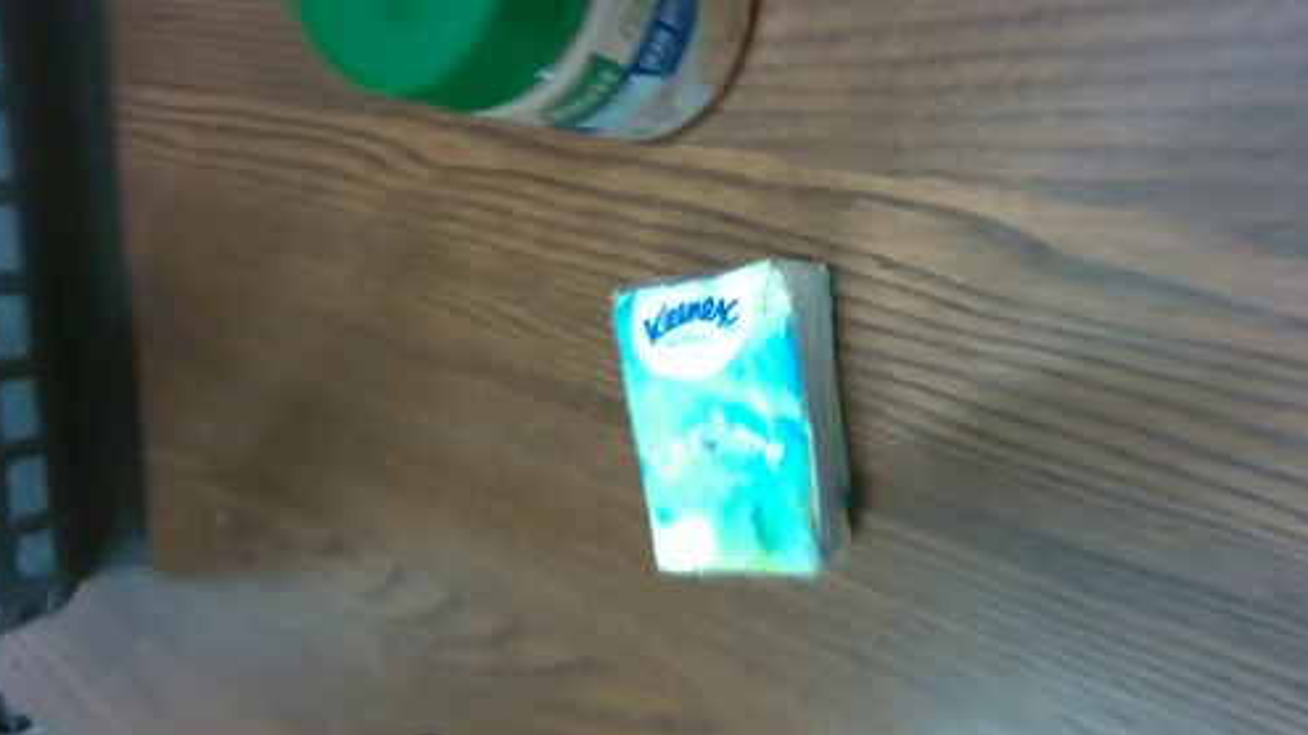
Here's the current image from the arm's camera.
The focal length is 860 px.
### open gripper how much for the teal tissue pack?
0.052 meters.

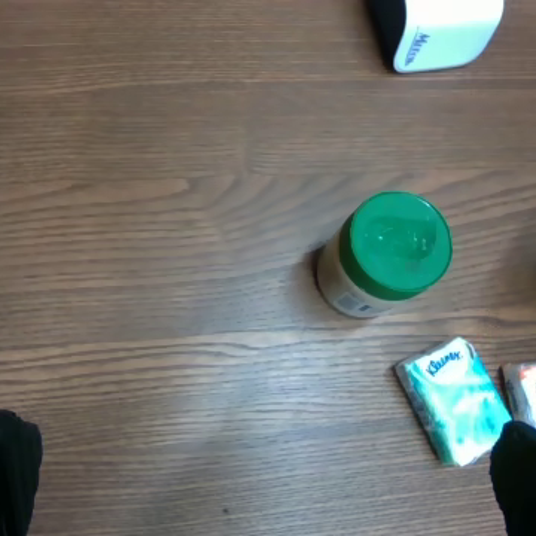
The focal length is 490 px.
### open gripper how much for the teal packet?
0.056 meters.

